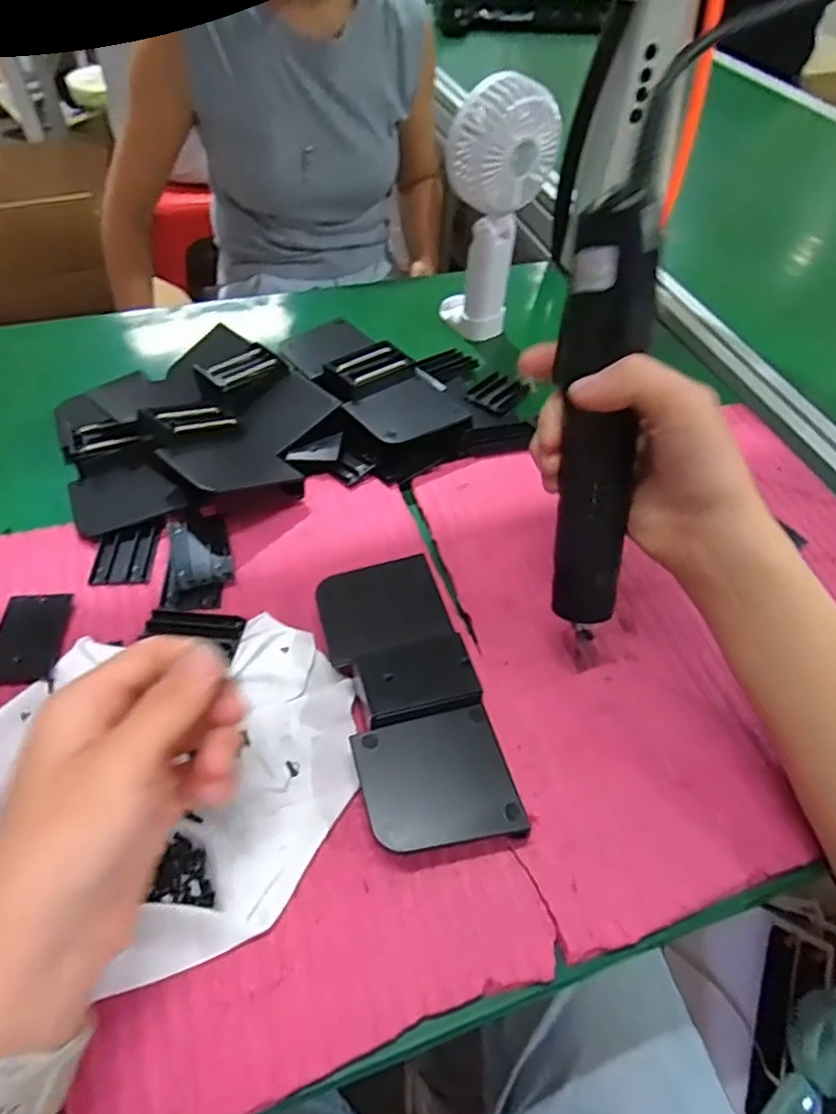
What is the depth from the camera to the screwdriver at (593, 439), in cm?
30.7
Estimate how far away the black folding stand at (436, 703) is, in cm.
33.5
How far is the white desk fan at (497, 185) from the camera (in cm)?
52.2
